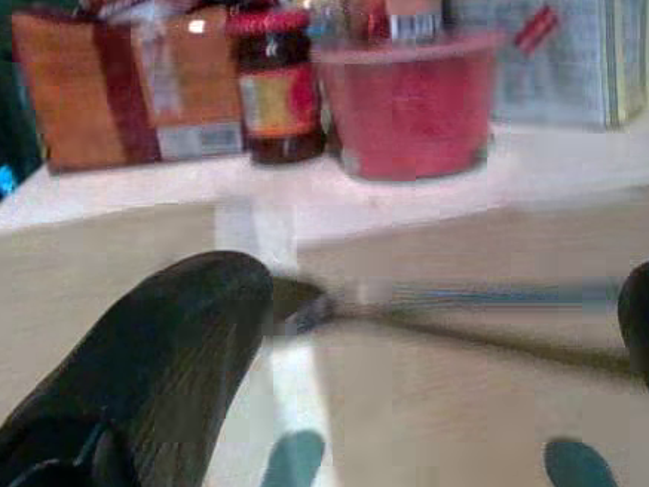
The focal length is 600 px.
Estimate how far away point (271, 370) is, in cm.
21.6
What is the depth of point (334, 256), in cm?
29.7
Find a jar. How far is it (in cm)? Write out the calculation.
Location: (278, 86)
Opposite edges: (266, 10), (286, 162)
Size in pixels = √((286 - 266)² + (162 - 10)²) = 153 px
Physical size ≈ 10.6 cm
Depth = focal length × physical size / size in pixels = 600 × 10.6 / 153 = 41.6 cm
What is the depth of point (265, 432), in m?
0.186
